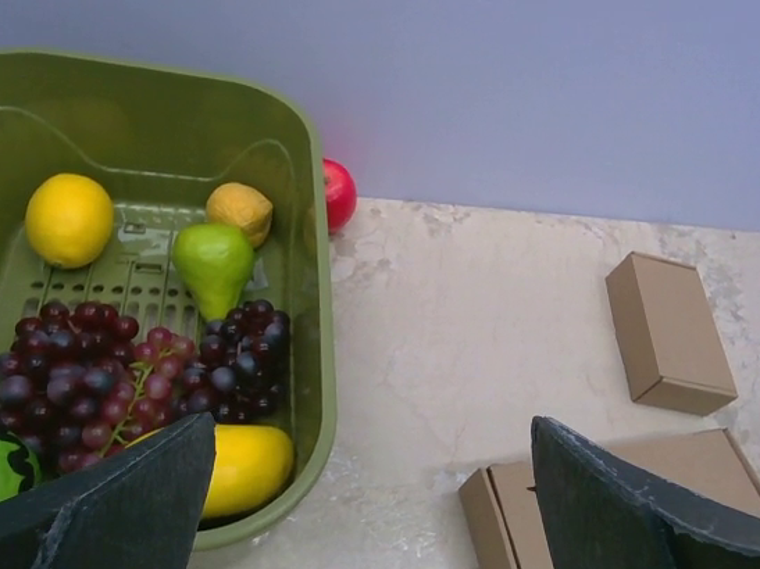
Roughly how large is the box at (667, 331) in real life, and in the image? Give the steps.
Physical size ≈ 19.0 cm
Edges: (649, 255), (688, 413)
Size in pixels = √((688 - 649)² + (413 - 255)²) = 163 px
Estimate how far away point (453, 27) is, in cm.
49.5
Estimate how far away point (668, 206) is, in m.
0.76
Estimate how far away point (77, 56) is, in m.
0.42
